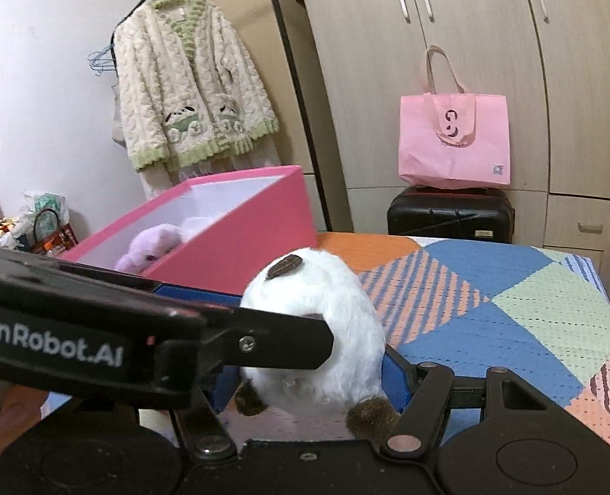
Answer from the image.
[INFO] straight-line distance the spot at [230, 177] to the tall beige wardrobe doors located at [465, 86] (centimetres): 76.3
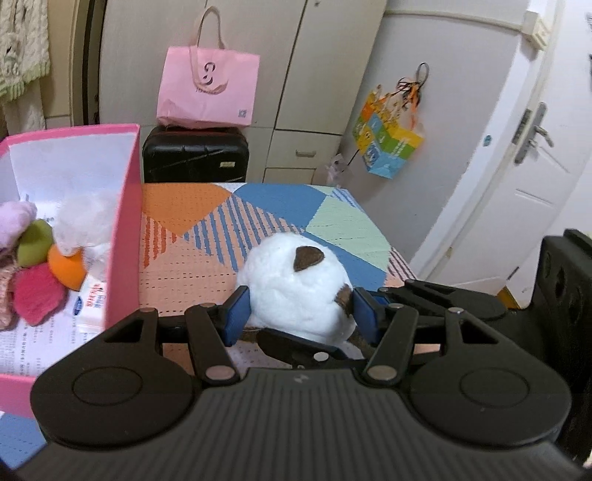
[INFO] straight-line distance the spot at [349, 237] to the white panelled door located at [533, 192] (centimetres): 92.2
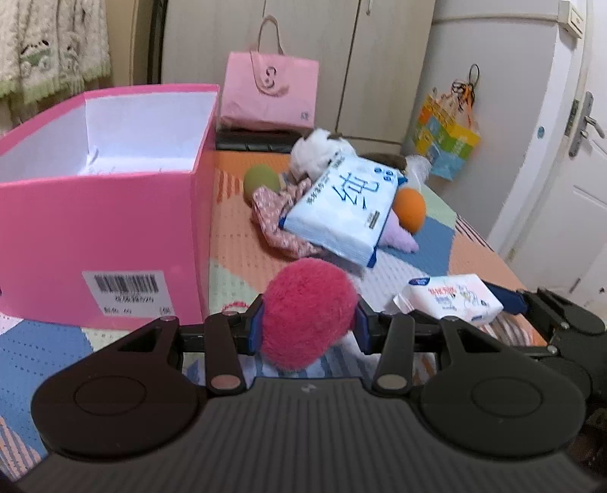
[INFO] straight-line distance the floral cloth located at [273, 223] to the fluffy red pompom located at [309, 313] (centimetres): 11.3
